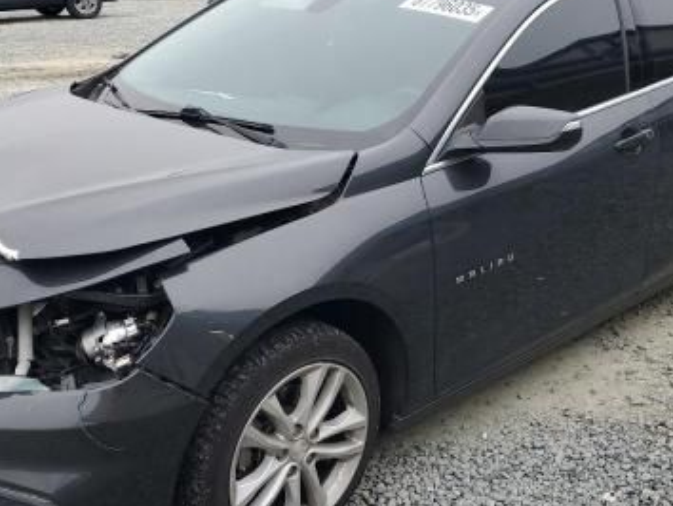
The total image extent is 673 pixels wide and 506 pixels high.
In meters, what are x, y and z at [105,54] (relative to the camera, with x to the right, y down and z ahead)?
(-3.20, -2.75, 12.86)

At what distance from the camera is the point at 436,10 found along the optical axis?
329 cm

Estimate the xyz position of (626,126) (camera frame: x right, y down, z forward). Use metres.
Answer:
(1.08, -0.47, 3.50)

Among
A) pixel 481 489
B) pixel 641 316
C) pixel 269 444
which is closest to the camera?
pixel 269 444

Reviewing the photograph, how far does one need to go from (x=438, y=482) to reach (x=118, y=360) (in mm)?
1276

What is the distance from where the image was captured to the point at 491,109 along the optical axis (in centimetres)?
303

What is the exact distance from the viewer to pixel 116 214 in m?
2.36

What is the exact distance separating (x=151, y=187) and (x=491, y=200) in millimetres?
1098

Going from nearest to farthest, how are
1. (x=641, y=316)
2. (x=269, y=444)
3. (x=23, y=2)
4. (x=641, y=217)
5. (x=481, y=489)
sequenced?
(x=269, y=444) < (x=481, y=489) < (x=641, y=217) < (x=641, y=316) < (x=23, y=2)

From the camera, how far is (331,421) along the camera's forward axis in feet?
8.93

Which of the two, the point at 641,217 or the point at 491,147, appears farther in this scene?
the point at 641,217

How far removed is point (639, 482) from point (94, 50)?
11727 millimetres

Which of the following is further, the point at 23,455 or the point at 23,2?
the point at 23,2

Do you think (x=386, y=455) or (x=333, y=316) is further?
(x=386, y=455)

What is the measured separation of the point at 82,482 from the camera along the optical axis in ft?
7.23

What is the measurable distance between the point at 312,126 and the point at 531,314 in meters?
1.01

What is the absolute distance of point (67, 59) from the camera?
12146 mm

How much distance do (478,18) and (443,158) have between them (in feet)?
2.01

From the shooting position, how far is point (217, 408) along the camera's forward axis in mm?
2380

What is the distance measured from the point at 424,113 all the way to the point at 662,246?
144 centimetres

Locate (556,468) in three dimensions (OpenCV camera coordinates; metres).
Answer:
(0.73, 0.72, 3.13)

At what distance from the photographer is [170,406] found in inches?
89.1

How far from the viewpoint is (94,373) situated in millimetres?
2243
